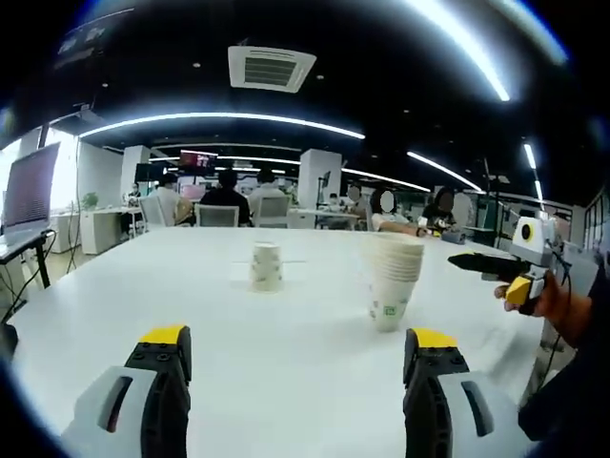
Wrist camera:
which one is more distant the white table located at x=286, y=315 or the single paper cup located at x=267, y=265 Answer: As for the white table located at x=286, y=315 and the single paper cup located at x=267, y=265, the farther away is the single paper cup.
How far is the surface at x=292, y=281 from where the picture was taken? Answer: The surface at x=292, y=281 appears at a camera distance of 0.41 m.
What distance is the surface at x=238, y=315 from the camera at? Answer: The distance from the camera to the surface at x=238, y=315 comes out to 0.27 m.
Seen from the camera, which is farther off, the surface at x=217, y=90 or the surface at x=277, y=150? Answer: When the surface at x=217, y=90 and the surface at x=277, y=150 are compared by camera distance, the farther is the surface at x=277, y=150.
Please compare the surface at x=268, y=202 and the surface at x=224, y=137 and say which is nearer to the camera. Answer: Weighing the surface at x=268, y=202 against the surface at x=224, y=137 for camera distance, the nearer is the surface at x=268, y=202.
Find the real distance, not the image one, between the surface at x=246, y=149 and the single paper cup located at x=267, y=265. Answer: Between the surface at x=246, y=149 and the single paper cup located at x=267, y=265, the distance is 6.01 m.
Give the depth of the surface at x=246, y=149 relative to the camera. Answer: The distance from the camera to the surface at x=246, y=149 is 5.44 m.
